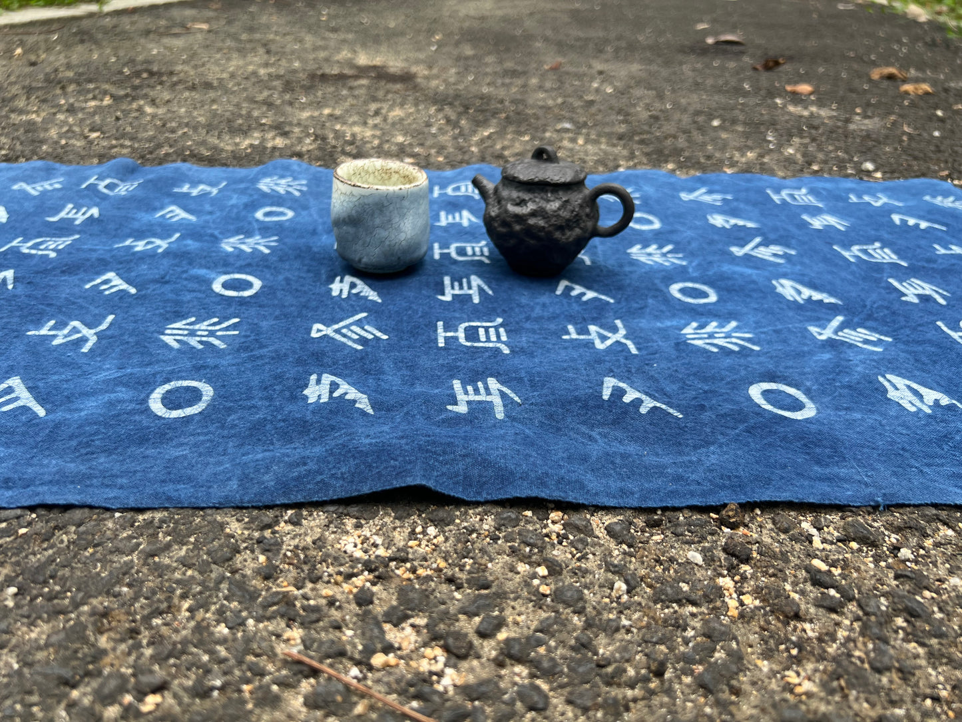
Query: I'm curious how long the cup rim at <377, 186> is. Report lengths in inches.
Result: Maybe 2.6 in.
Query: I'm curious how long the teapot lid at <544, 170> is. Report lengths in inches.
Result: Maybe 2.2 in.
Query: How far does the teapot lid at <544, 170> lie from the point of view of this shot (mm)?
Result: About 745 mm from the camera.
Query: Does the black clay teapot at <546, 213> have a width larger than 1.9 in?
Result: Yes
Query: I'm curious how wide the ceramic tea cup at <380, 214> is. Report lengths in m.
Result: It measures about 0.069 m.
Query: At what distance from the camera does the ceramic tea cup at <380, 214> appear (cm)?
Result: Its depth is about 74.3 cm.
